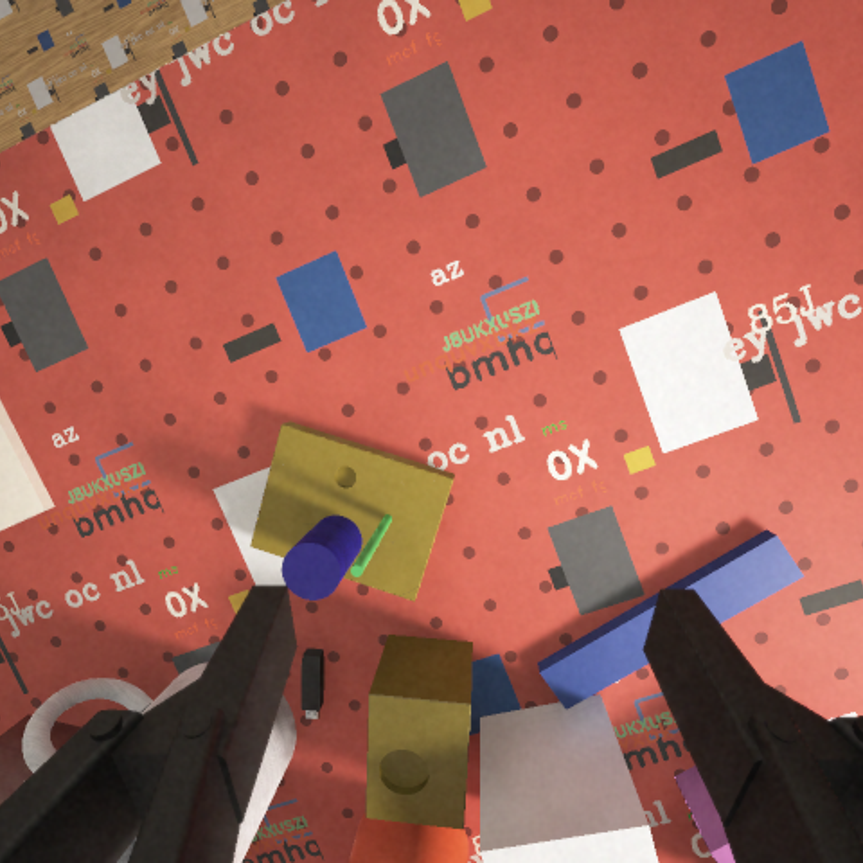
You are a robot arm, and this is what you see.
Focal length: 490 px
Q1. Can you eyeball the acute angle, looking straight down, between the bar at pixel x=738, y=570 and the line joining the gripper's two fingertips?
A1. Around 36 degrees

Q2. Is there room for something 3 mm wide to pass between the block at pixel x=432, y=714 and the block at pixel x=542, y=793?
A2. Yes

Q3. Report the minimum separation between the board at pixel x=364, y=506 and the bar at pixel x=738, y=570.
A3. Around 75 mm

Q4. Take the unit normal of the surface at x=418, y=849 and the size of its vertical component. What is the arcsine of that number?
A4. Around 0 degrees

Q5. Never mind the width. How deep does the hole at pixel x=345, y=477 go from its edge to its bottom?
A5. Around 4 mm

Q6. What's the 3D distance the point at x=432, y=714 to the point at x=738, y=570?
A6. Around 161 mm

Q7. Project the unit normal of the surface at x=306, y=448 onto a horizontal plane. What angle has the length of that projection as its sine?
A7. Around 0 degrees

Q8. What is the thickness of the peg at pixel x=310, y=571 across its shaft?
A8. Around 26 mm

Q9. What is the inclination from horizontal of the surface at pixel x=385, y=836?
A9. Around 90 degrees

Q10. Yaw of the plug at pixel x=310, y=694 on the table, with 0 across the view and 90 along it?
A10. Around 87 degrees

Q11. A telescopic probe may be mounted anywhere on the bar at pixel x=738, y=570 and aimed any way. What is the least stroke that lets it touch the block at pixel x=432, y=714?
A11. Around 35 mm

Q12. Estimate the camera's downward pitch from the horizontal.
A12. Around 81 degrees

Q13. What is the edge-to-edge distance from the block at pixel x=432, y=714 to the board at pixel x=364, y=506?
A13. Around 26 mm

